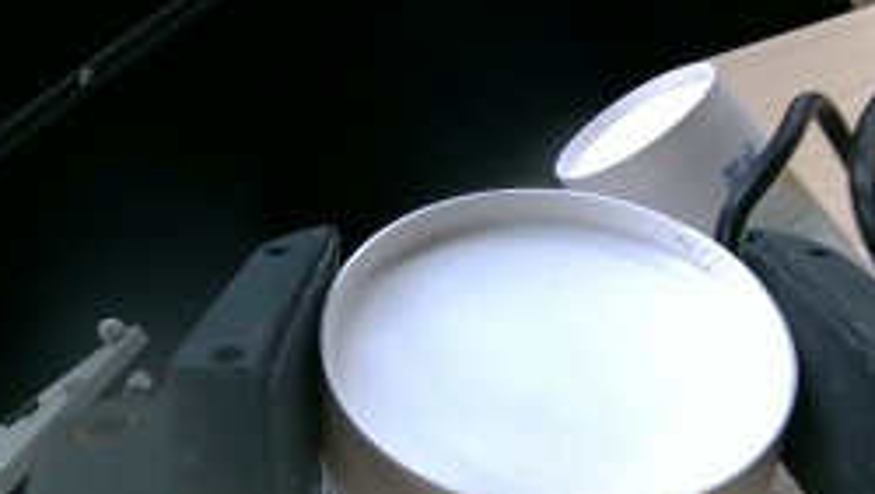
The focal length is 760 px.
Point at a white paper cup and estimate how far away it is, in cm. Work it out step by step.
Pixel: (561, 366)
Endpoints: (330, 423), (782, 423)
Span in pixels = 782 - 330 = 452 px
Real span ≈ 4.5 cm
Depth = focal length * real span / span in pixels = 760 * 4.5 / 452 = 7.6 cm
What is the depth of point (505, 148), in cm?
144.0
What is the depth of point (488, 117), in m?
1.428
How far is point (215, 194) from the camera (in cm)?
118.8
